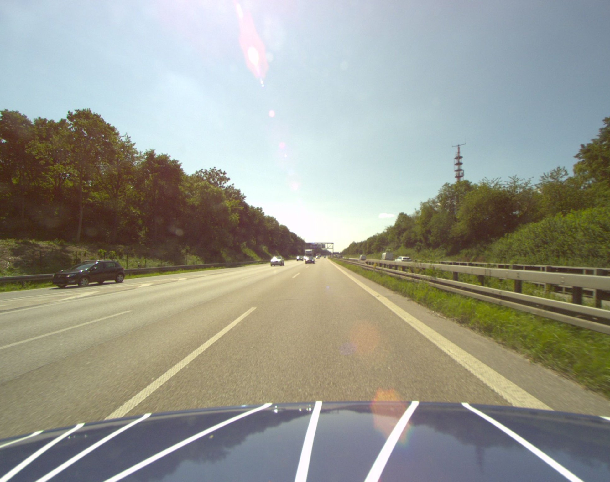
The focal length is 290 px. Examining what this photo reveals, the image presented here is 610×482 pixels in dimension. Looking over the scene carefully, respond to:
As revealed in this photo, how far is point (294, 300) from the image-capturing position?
1059 cm

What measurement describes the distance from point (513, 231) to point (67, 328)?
54627 mm

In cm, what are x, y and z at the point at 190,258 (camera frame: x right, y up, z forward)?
(-1701, -274, 4340)

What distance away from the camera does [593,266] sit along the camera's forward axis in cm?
2556

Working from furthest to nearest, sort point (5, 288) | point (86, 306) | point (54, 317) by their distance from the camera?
point (5, 288)
point (86, 306)
point (54, 317)

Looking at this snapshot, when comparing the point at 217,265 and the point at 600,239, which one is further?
the point at 217,265

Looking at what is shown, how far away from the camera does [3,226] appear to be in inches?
1459

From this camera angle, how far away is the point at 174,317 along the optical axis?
811 cm

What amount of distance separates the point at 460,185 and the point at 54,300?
67777 millimetres

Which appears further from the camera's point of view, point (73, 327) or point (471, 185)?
point (471, 185)

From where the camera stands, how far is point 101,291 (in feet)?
52.2

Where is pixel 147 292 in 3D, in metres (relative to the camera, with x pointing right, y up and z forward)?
(-7.86, -2.63, 14.63)

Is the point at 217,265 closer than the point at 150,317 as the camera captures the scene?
No

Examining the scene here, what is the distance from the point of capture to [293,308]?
29.2 feet

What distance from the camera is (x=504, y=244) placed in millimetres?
40735

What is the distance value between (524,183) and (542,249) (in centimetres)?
2859

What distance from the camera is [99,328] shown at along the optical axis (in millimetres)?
7148

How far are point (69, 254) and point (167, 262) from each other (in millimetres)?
10164

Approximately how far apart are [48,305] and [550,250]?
42.7 meters

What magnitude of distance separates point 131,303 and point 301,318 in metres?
7.55

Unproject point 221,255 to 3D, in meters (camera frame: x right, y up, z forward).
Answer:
(-15.52, -2.96, 54.30)

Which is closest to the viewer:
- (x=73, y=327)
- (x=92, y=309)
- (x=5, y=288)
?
(x=73, y=327)

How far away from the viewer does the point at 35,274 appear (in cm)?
2099
